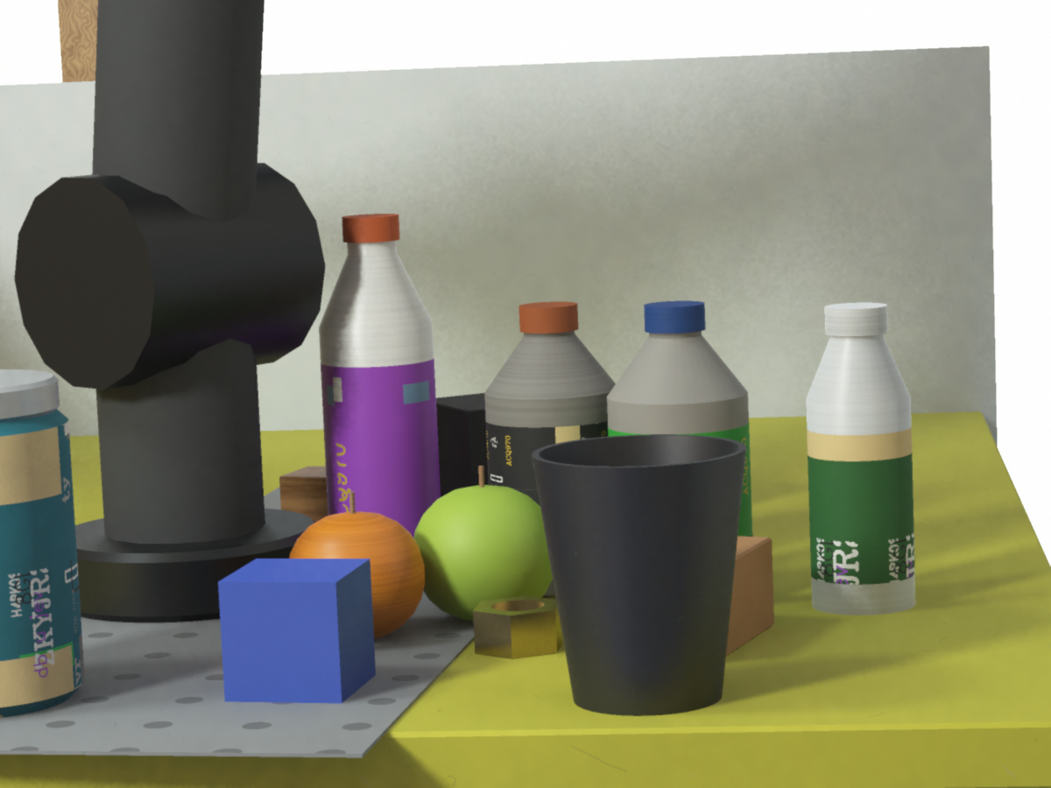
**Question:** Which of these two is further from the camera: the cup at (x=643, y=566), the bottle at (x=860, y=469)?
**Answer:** The bottle is more distant.

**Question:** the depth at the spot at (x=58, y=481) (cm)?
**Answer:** It's about 123 cm away.

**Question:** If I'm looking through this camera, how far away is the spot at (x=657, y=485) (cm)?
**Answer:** Its depth is about 116 cm.

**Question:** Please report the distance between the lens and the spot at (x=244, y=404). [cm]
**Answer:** Its depth is about 144 cm.

